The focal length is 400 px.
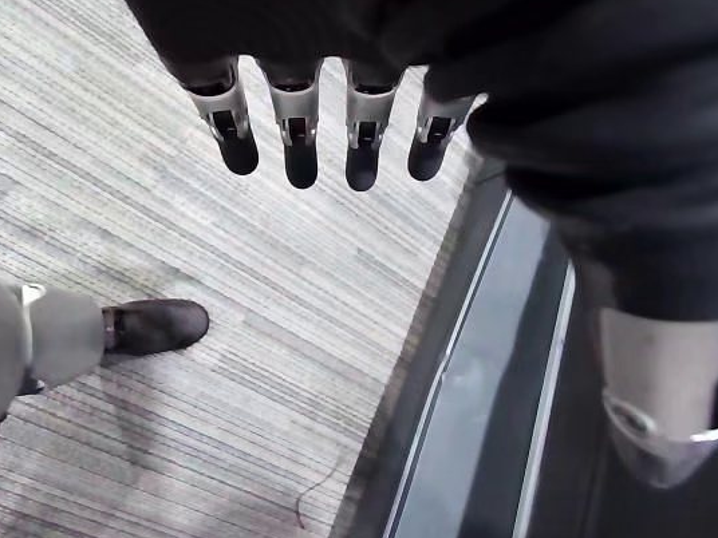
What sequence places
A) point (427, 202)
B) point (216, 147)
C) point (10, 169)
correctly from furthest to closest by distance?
point (427, 202)
point (216, 147)
point (10, 169)

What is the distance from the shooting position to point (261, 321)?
1.896 ft

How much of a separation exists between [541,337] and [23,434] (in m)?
0.680

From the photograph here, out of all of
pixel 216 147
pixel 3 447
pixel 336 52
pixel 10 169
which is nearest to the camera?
pixel 336 52

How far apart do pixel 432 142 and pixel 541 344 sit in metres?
0.552

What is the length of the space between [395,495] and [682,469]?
455 mm

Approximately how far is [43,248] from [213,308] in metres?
0.208

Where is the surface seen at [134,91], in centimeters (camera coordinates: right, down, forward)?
(-30.5, -24.1, 55.1)

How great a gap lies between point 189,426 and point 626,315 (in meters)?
0.550

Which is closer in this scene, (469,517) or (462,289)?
(469,517)

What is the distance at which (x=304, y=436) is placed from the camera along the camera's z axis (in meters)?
0.575

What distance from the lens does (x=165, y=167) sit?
1.813 feet

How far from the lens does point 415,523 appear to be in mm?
482

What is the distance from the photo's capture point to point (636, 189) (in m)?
0.061

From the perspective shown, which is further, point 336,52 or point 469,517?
point 469,517

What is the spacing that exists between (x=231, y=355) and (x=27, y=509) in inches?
10.53

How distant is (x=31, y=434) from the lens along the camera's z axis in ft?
1.459

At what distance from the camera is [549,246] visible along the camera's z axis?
25.75 inches

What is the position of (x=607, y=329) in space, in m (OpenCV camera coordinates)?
(0.048, 0.012, 0.080)

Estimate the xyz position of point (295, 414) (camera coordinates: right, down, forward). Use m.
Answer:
(-0.091, 0.208, 0.575)

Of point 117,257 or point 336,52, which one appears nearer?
point 336,52

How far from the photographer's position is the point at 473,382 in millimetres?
558

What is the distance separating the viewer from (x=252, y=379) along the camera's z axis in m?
0.559
